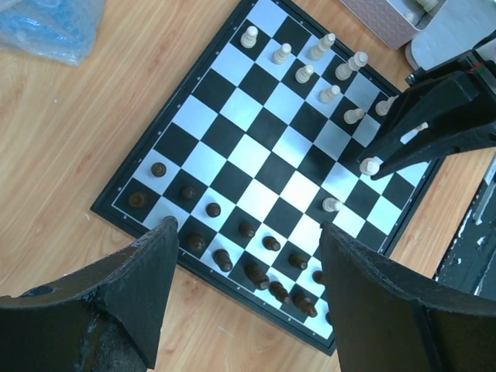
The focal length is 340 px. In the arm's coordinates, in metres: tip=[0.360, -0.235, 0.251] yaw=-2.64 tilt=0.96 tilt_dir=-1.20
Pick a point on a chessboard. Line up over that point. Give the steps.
Chessboard: pixel (237, 163)
Where the gripper would land: (214, 216)
Gap right in the image ≈ 0.025 m
Gap up in the image ≈ 0.058 m
Image right, in the arm's axes = (cos(yaw), sin(yaw)) = (cos(-2.64), sin(-2.64)) = (-0.877, -0.481)
Image up, in the arm's axes = (-sin(yaw), cos(yaw)) = (0.481, -0.877)
Move = gap right * image right + gap up * image up = 0.025 * (-0.877, -0.481) + 0.058 * (0.481, -0.877) = (0.006, -0.063) m
Goal = tip + move = (0.360, -0.235) + (0.006, -0.063) = (0.366, -0.298) m
Distance to move = sqrt(0.006^2 + (-0.063)^2) = 0.063 m
Lined up before moving (within 0.02 m)? 0.063 >= 0.02, so no
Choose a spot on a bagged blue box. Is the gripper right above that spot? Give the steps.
Bagged blue box: pixel (46, 27)
Where the gripper would land: (214, 216)
Gap right in the image ≈ -0.158 m
Gap up in the image ≈ 0.171 m
Image right, in the arm's axes = (cos(yaw), sin(yaw)) = (cos(-2.64), sin(-2.64)) = (-0.877, -0.481)
Image up, in the arm's axes = (-sin(yaw), cos(yaw)) = (0.481, -0.877)
Move = gap right * image right + gap up * image up = -0.158 * (-0.877, -0.481) + 0.171 * (0.481, -0.877) = (0.221, -0.074) m
Goal = tip + move = (0.360, -0.235) + (0.221, -0.074) = (0.581, -0.309) m
Distance to move = sqrt(0.221^2 + (-0.074)^2) = 0.233 m
Lined up (within 0.02 m)? 0.233 >= 0.02, so no
